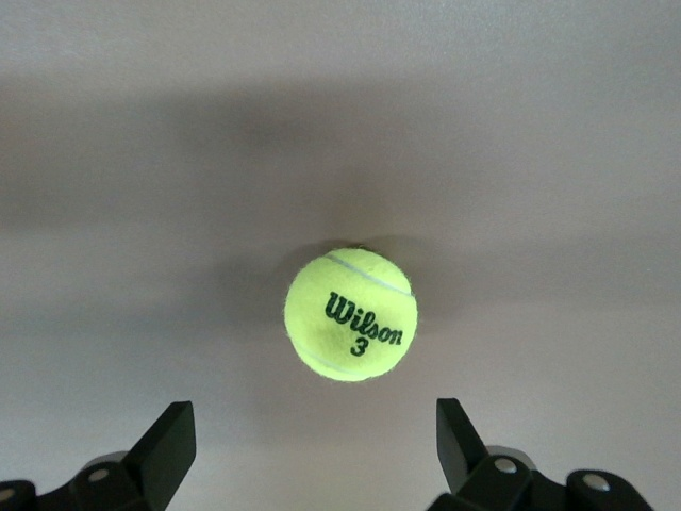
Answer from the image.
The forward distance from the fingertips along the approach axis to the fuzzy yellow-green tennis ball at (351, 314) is 0.03 m.
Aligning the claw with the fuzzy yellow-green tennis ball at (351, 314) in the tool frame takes 0.02 m to the right and 0.03 m up.
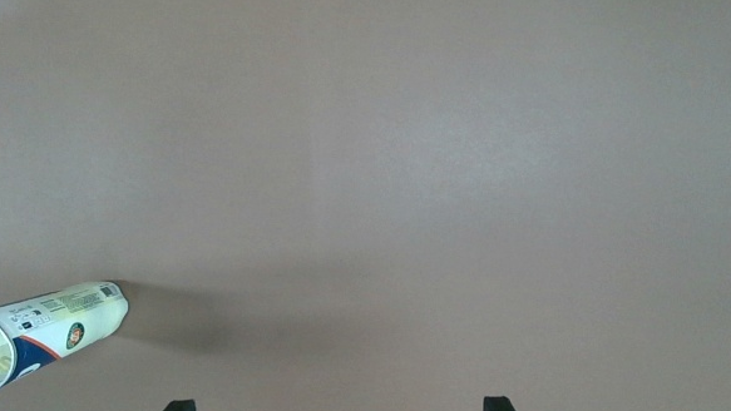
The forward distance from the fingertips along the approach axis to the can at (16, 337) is 0.26 m.
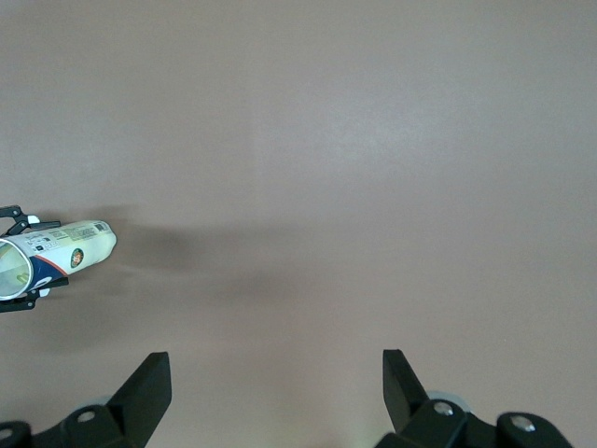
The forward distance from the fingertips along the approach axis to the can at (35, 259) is 0.27 m.
